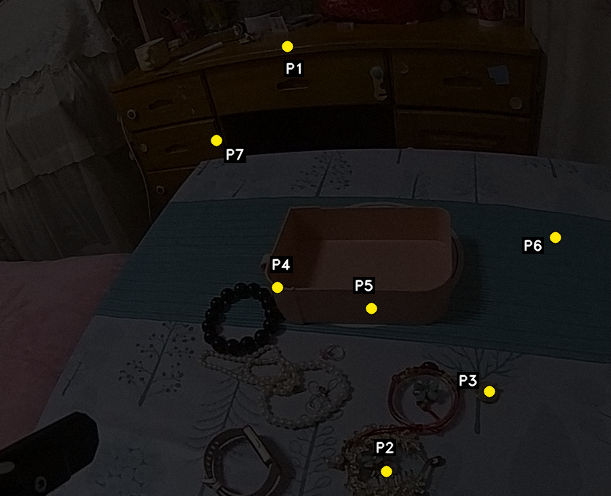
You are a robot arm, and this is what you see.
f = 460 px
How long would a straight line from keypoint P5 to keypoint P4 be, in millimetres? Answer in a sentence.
The straight-line distance between keypoint P5 and keypoint P4 is 89 mm.
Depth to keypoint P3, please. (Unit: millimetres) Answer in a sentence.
The estimated depth of keypoint P3 from the camera is 341 mm.
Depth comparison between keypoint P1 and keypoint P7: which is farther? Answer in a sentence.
Of keypoint P1 and keypoint P7, the one sitting further away is keypoint P7.
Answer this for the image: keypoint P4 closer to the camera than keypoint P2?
no
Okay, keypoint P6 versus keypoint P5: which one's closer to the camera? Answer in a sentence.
Looking at keypoint P6 and keypoint P5, the camera sits closer to keypoint P5.
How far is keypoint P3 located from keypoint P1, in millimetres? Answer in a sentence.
The segment joining keypoint P3 and keypoint P1 has a length of 1024 mm.
